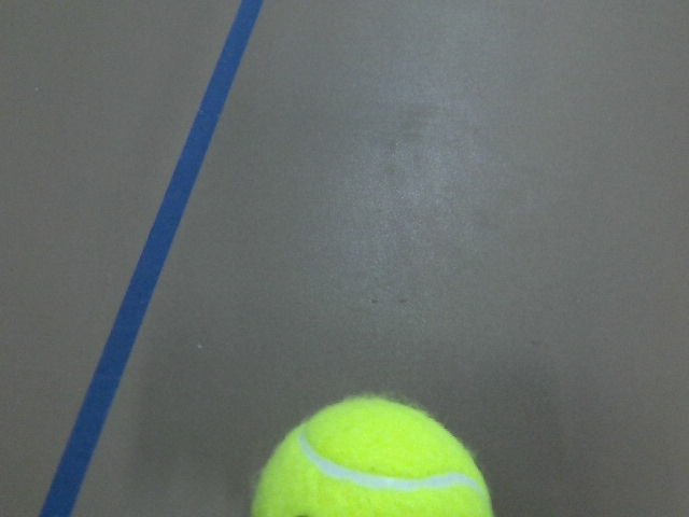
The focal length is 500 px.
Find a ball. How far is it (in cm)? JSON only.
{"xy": [369, 457], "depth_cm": 13.2}
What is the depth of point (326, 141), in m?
0.23
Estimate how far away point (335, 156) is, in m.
0.22
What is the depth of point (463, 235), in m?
0.21
